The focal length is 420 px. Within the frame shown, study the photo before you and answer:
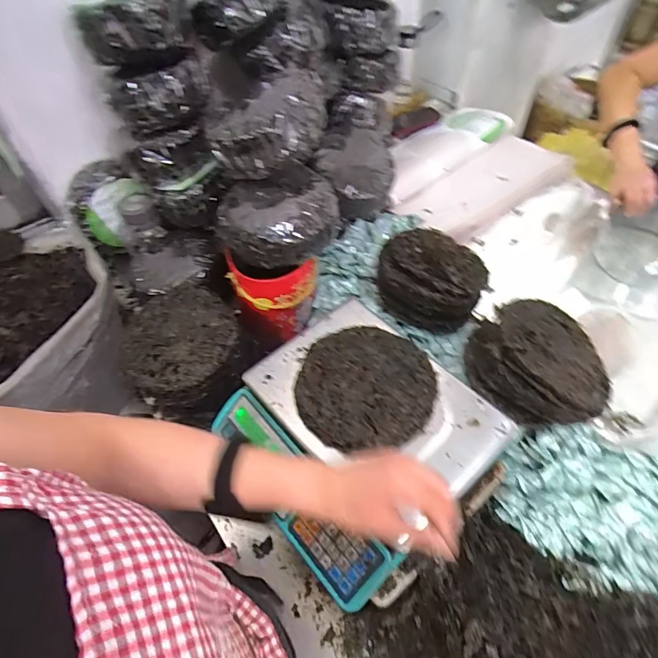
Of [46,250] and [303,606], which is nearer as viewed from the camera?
[303,606]

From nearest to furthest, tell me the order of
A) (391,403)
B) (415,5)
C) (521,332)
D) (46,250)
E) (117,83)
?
(391,403)
(521,332)
(117,83)
(46,250)
(415,5)

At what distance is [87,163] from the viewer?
89.0 centimetres

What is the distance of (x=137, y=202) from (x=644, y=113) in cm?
212.4

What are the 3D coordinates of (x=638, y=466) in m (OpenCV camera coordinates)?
(0.476, 0.212, 0.654)

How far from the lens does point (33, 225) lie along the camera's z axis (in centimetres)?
99.5

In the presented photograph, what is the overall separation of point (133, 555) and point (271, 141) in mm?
603

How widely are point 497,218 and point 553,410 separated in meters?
0.593

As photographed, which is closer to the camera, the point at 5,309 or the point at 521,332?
the point at 521,332

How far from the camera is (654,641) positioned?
1.798 ft

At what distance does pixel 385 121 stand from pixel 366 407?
0.822m

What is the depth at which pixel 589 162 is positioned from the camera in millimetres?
1367

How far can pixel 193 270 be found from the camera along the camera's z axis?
87.5 cm

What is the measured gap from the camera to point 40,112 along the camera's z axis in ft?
2.745

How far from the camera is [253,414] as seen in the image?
2.131 ft

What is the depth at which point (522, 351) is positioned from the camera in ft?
2.027

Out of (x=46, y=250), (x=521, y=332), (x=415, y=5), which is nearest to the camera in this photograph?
(x=521, y=332)

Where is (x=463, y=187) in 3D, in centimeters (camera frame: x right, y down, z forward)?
(34.0, -35.9, 107.6)

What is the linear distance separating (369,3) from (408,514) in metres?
0.956

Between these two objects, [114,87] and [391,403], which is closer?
[391,403]

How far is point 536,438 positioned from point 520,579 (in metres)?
0.202

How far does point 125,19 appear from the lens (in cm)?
71.2

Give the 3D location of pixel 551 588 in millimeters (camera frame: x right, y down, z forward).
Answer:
(307, 358, 586)
